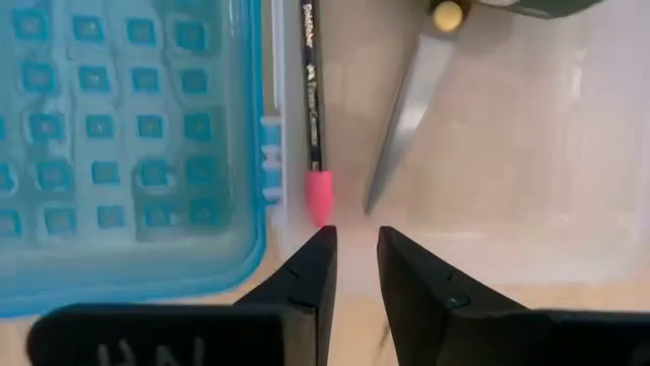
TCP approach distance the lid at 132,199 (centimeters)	1.9
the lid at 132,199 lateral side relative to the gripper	left
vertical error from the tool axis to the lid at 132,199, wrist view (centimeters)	up: 0.8
